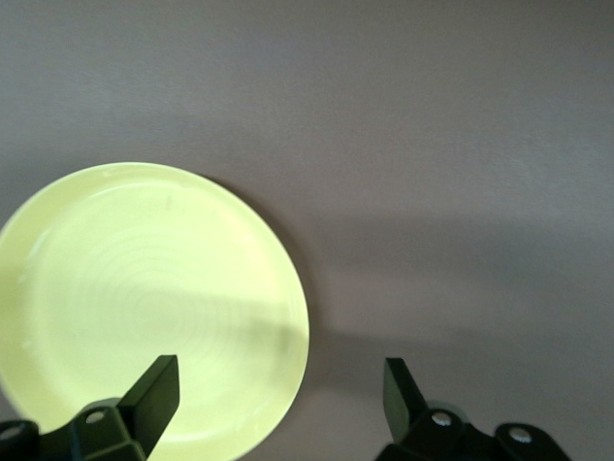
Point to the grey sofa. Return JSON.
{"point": null}

Locate the yellow plate and estimate the distance from the camera (millimeters). Return JSON.
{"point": [144, 309], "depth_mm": 222}

Straight-line distance, the point at (490, 133) to the point at (563, 335) (millimeters)? Return JSON.
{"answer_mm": 126}

